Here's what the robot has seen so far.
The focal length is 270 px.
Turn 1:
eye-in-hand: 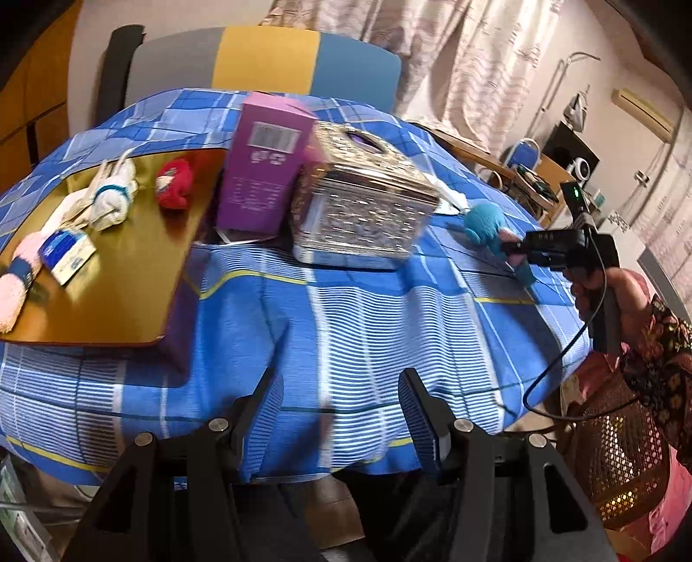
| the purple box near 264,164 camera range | 180 millimeters. |
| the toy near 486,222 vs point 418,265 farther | The toy near 486,222. |
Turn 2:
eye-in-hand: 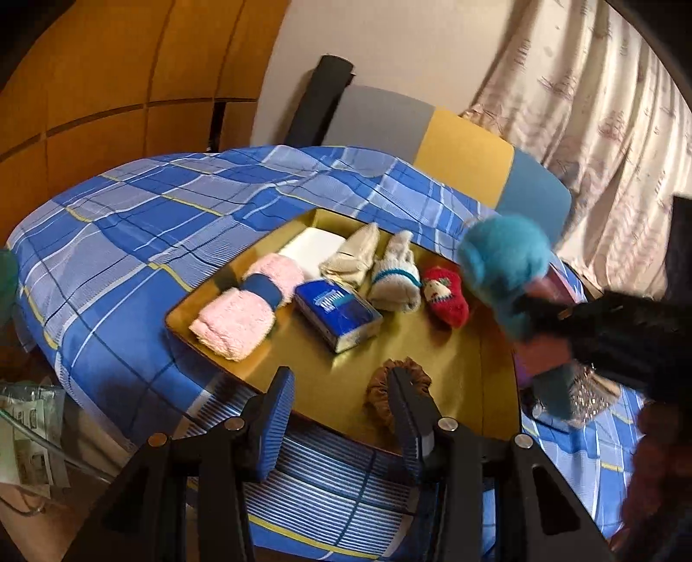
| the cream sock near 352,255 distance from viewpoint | 315 millimeters. |
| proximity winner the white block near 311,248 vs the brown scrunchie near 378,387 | The brown scrunchie. |
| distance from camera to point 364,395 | 209 millimeters. |
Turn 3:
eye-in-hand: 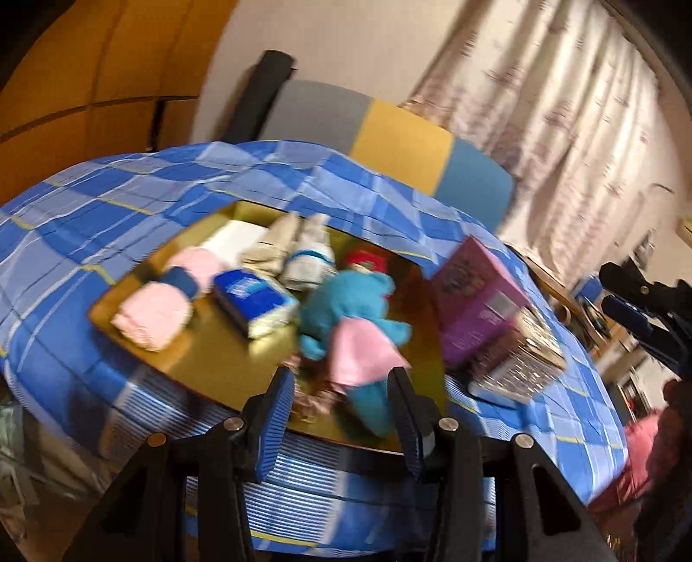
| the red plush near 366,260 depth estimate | 346 millimeters. |
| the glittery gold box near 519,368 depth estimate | 233 millimeters. |
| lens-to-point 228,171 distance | 532 millimeters. |
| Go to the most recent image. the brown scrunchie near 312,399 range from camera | 177 millimeters. |
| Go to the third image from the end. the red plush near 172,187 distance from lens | 229 millimeters. |
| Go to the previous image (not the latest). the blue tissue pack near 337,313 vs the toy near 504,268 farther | The blue tissue pack. |
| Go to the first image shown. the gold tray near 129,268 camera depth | 184 millimeters. |
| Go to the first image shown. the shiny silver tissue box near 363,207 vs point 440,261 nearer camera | The shiny silver tissue box near 363,207. |
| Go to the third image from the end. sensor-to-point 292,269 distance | 230 millimeters. |
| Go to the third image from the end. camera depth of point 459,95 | 997 millimeters. |
